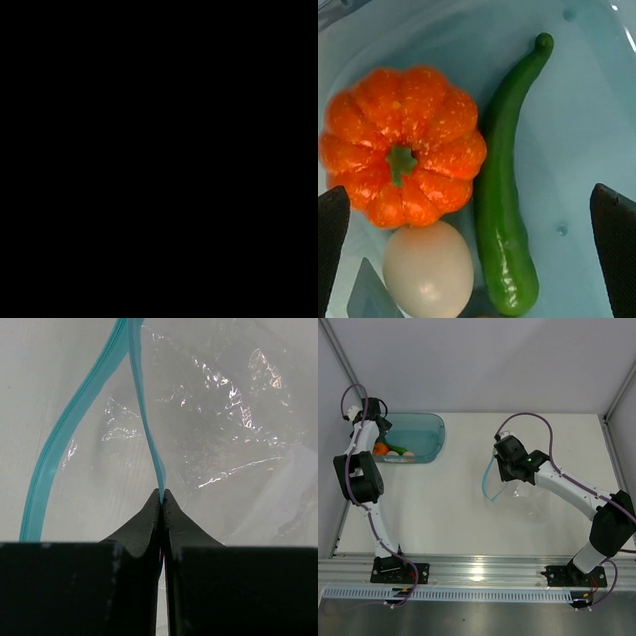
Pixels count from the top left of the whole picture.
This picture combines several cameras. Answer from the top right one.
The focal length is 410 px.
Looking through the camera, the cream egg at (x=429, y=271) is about 20.4 cm away.
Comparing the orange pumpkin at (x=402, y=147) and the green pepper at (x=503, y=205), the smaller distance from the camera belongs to the orange pumpkin.
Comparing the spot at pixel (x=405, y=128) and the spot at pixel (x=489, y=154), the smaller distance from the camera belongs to the spot at pixel (x=405, y=128).
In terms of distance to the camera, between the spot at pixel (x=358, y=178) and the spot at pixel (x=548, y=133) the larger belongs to the spot at pixel (x=548, y=133).
